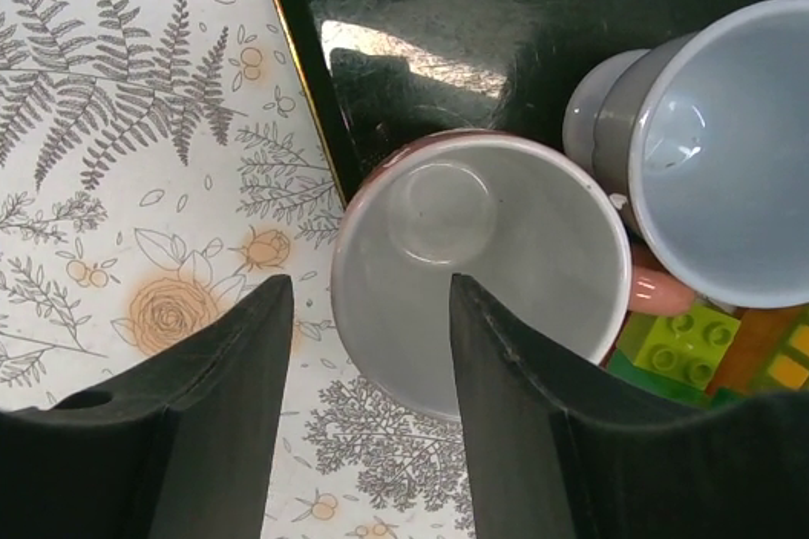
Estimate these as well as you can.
Q1. To widen the gripper's gap from the cup @ (720, 137), is a move to the left or to the right needed?
A: left
B: right
A1. A

Q2. Would the fingertips overshoot the level of the cup @ (720, 137) were the gripper moved 0.04 m forward along its axis?
A: No
B: Yes
A2. A

